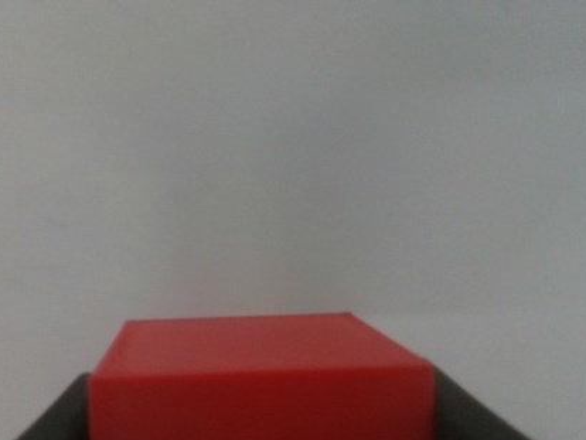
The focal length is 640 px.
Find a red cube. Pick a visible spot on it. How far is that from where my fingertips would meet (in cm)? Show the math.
Where the fingertips would meet: at (267, 411), depth ≈ 11.9 cm
Red cube: at (261, 410), depth ≈ 9.4 cm
Ahead = object depth − fingertip depth = 9.4 − 11.9 = -2.5 cm
Right of the fingertips ≈ -0.2 cm
Down from the fingertips ≈ -0.6 cm
Straight-line distance = √(ahead² + right² + down²) = √((-2.5)² + (-0.2)² + (-0.6)²) = 2.6 cm
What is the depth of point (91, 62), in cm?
17.9
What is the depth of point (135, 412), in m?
0.10
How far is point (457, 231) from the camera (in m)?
0.19
